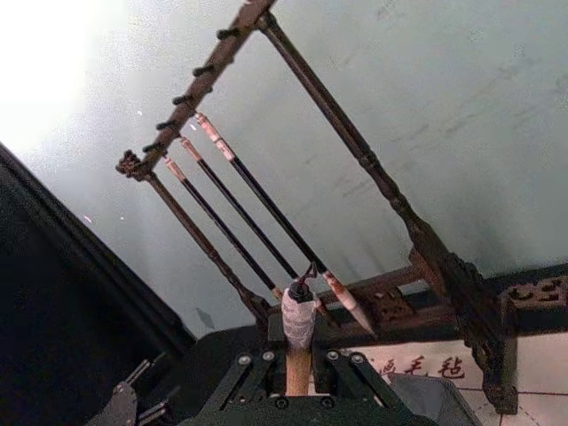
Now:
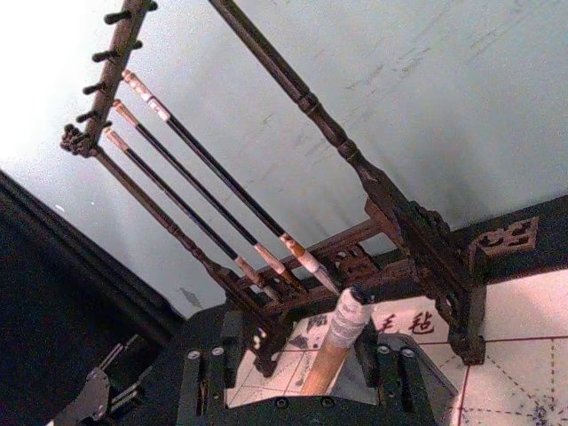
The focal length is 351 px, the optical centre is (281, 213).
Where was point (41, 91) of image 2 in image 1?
[94, 113]
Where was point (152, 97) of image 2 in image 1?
[220, 138]
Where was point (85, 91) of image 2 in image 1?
[158, 127]
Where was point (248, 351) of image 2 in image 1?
hidden
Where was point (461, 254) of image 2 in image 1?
[493, 304]
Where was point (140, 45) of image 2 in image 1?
[211, 91]
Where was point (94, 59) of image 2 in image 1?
[174, 102]
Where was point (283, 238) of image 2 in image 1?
[325, 275]
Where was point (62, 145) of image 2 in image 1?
[117, 168]
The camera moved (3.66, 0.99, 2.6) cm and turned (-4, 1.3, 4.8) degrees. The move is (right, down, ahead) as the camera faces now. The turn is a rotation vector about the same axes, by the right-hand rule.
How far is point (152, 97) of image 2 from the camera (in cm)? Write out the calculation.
Same point in image 1: (220, 138)
Lens distortion: small
With the camera's turn undone = (220, 138) rotated by (4, -1.3, -4.8) degrees = (203, 117)
Parallax in x = 203 - 152 = 51 px
Pixels from centre = 203 - 281 = -78 px
Depth = (focal length * move right - pixels from centre * move ahead) / parallax = (351 * 3.66 - (-78) * 2.6) / 51 = (1284.66 - (-202.8)) / 51 = 1487.46 / 51 = 29.2 cm
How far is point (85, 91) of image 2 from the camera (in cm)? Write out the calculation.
Same point in image 1: (158, 127)
Lens distortion: small
With the camera's turn undone = (158, 127) rotated by (4, -1.3, -4.8) degrees = (139, 111)
Parallax in x = 139 - 85 = 54 px
Pixels from centre = 139 - 281 = -142 px
Depth = (focal length * move right - pixels from centre * move ahead) / parallax = (351 * 3.66 - (-142) * 2.6) / 54 = (1284.66 - (-369.2)) / 54 = 1653.86 / 54 = 30.6 cm
